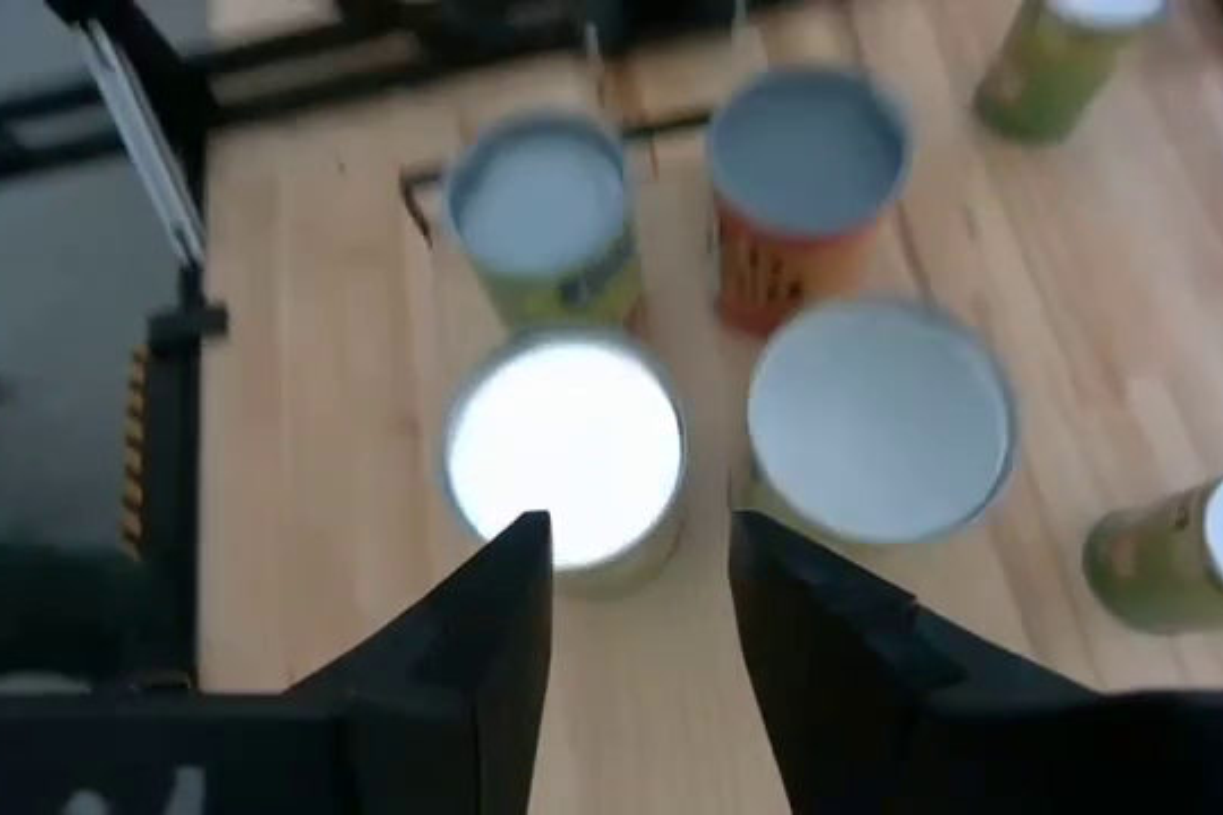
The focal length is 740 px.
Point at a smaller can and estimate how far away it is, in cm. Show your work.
Pixel: (537, 195)
Endpoints: (455, 235), (630, 213)
Span in pixels = √((630 - 455)² + (235 - 213)²) = 176 px
True span ≈ 5.9 cm
Distance from the camera = focal length · true span / span in pixels = 740 · 5.9 / 176 = 24.8 cm
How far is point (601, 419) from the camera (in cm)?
20.2
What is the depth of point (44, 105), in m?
0.591
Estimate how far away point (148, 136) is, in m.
0.492
